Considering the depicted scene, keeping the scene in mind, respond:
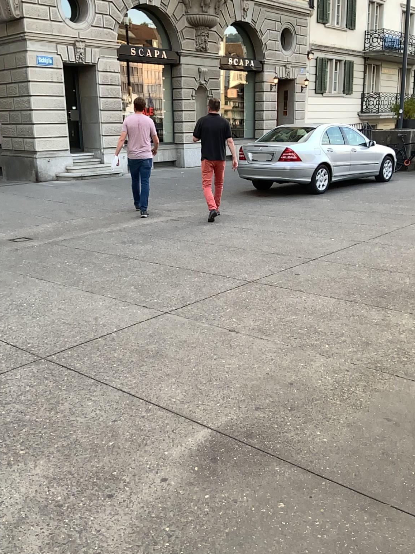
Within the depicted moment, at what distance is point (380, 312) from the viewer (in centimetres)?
437

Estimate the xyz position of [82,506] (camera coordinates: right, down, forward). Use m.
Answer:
(-0.49, 0.90, 2.26)

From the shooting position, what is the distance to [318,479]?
7.79ft

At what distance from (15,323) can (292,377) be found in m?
2.21

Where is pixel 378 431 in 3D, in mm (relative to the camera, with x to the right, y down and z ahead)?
(811, 732, 2717)

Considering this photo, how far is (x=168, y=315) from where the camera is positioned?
447cm

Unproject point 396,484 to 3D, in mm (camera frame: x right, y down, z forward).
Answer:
(768, 842, 2318)

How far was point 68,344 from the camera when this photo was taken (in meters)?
3.92

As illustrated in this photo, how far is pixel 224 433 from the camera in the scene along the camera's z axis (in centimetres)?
275

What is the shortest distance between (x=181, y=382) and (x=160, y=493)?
102 cm

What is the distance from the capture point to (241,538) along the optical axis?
2.06 meters

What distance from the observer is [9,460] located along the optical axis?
258 centimetres

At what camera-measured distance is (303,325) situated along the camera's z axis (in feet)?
13.7

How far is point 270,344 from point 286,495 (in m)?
1.61

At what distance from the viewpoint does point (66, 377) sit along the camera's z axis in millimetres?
3412
